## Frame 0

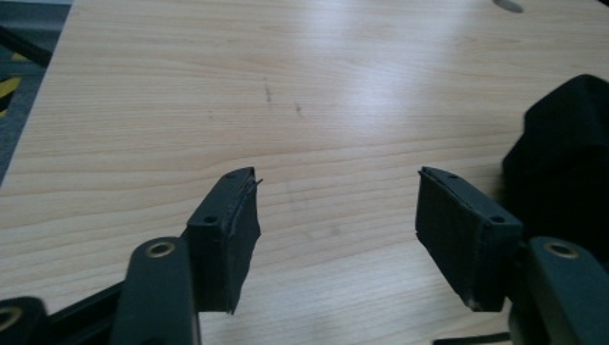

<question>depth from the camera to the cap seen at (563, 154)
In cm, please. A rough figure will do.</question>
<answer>~15 centimeters</answer>
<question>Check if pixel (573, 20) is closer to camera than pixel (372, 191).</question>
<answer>no</answer>
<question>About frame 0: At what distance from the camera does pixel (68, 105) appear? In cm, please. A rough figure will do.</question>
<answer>~20 centimeters</answer>
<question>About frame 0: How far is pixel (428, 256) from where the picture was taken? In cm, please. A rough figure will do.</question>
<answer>~18 centimeters</answer>
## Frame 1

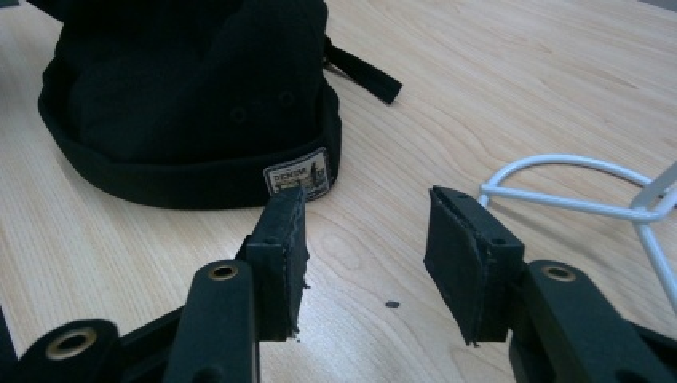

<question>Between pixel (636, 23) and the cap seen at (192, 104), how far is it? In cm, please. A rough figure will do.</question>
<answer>~44 centimeters</answer>
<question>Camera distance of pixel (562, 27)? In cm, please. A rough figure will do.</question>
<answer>~34 centimeters</answer>
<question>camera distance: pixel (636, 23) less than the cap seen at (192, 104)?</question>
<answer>no</answer>
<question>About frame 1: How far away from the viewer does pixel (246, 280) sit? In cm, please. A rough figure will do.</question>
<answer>~7 centimeters</answer>
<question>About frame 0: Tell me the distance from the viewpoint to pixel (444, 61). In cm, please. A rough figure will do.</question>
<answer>~32 centimeters</answer>
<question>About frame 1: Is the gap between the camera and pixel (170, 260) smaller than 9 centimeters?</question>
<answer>no</answer>
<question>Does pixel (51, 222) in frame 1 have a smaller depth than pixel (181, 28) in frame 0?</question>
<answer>yes</answer>
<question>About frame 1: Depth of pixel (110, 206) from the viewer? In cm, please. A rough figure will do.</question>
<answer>~19 centimeters</answer>
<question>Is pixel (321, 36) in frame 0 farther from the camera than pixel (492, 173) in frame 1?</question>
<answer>yes</answer>
